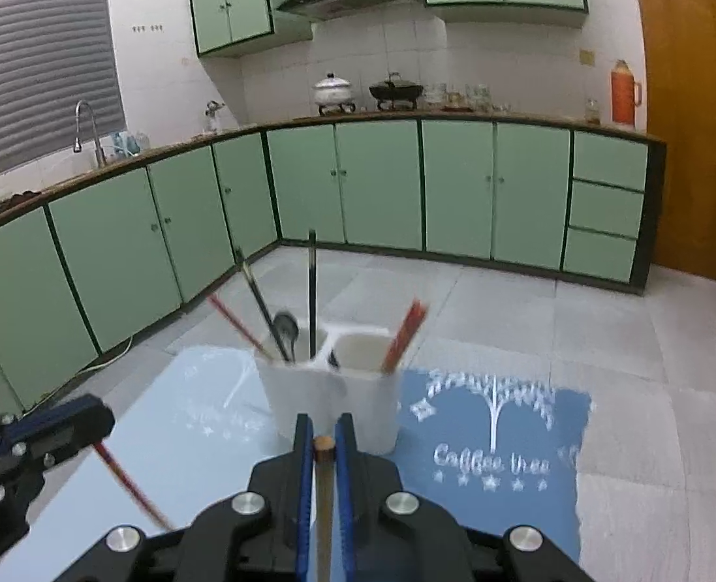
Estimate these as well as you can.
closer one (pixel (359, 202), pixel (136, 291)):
pixel (136, 291)
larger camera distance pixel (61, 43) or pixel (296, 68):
pixel (296, 68)
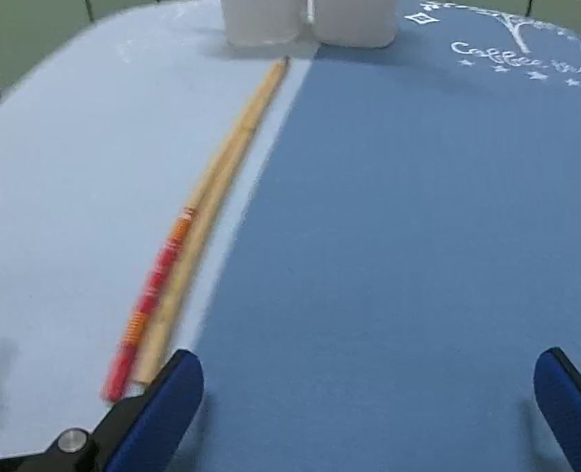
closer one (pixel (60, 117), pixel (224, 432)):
pixel (224, 432)
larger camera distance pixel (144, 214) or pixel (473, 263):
pixel (144, 214)
